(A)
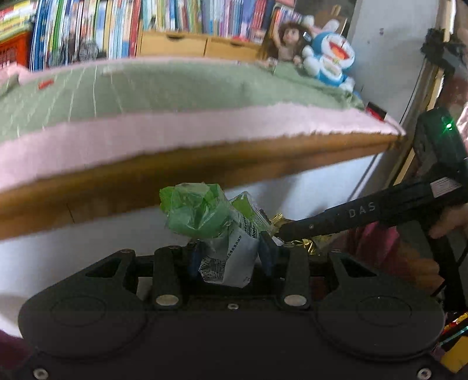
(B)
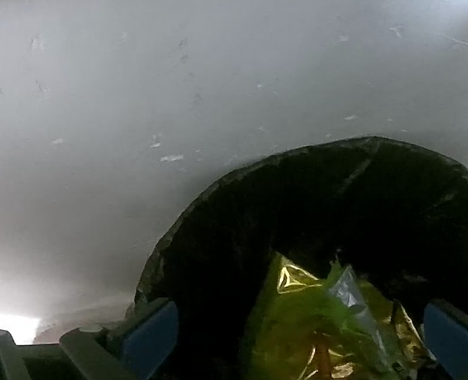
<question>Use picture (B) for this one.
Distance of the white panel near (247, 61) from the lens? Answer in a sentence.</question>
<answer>The picture puts the white panel near (247, 61) at a depth of 0.197 m.</answer>
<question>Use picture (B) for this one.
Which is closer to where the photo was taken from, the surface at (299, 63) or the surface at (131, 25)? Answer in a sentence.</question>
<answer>Of the surface at (299, 63) and the surface at (131, 25), the lower depth value goes to the surface at (131, 25).</answer>
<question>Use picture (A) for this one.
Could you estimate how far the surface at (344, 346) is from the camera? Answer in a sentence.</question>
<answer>Relative to the camera, the surface at (344, 346) sits at a depth of 0.038 m.</answer>
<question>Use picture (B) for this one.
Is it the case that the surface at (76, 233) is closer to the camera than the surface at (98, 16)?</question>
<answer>Nope.</answer>
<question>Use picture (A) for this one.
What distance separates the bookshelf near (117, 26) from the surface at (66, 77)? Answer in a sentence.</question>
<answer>Measured point to point, the bookshelf near (117, 26) and the surface at (66, 77) are 0.344 m apart.</answer>
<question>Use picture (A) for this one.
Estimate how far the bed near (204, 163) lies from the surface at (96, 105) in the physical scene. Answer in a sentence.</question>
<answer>Measured in 3D, the distance from the surface at (96, 105) to the bed near (204, 163) is 0.151 m.</answer>
